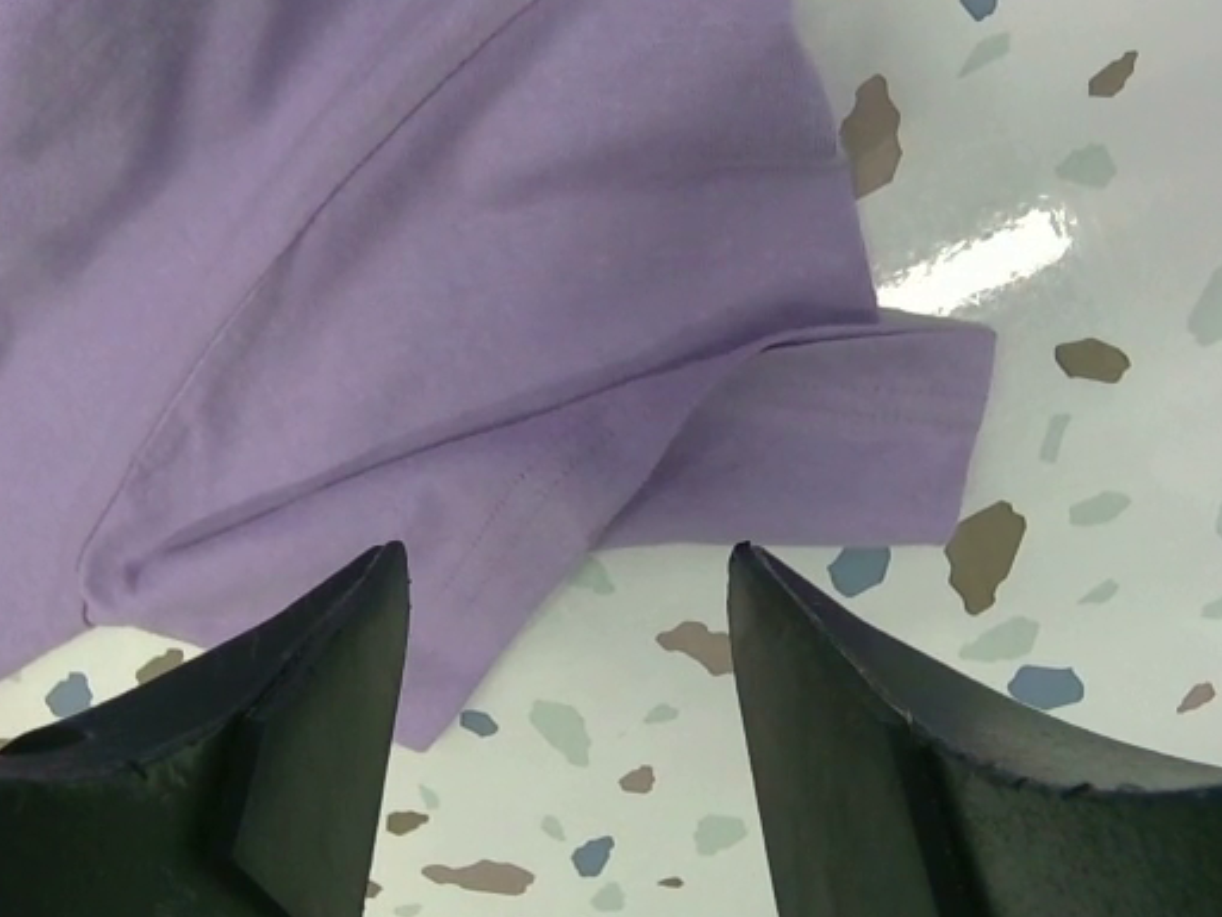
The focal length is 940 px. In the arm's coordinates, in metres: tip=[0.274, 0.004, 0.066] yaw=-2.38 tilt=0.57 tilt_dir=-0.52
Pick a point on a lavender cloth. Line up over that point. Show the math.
Lavender cloth: at (265, 225)
Spot straight below the gripper: (615, 454)
Gap right in the image ≈ -0.075 m
Gap up in the image ≈ 0.047 m
Image right, in the arm's axes = (cos(yaw), sin(yaw)) = (cos(-2.38), sin(-2.38)) = (-0.724, -0.690)
Image up, in the arm's axes = (-sin(yaw), cos(yaw)) = (0.690, -0.724)
Move = gap right × image right + gap up × image up = -0.075 × (-0.724, -0.690) + 0.047 × (0.690, -0.724) = (0.087, 0.018) m
Goal = tip + move = (0.274, 0.004) + (0.087, 0.018) = (0.361, 0.022) m
Length of the move = √(0.087² + 0.018²) = 0.089 m
Lined up before moving (within 0.02 m)? 0.089 ≥ 0.02, so no
